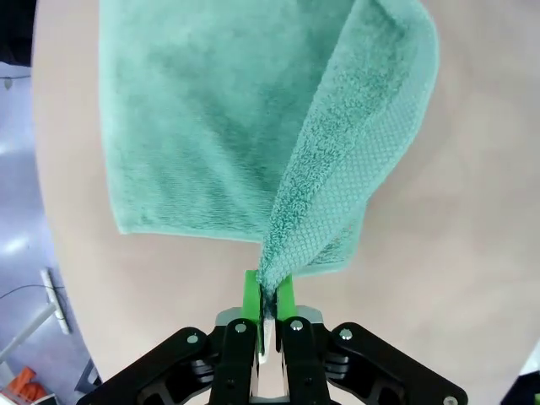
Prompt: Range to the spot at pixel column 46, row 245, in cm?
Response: 143.5 centimetres

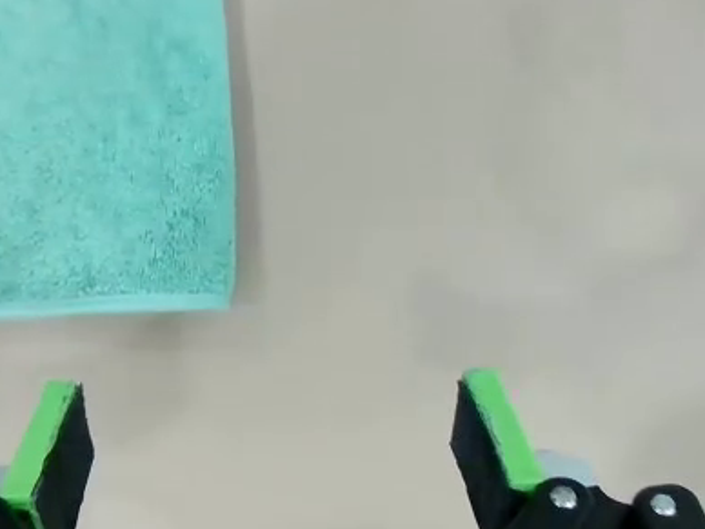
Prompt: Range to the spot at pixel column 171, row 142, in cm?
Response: 30.3 centimetres

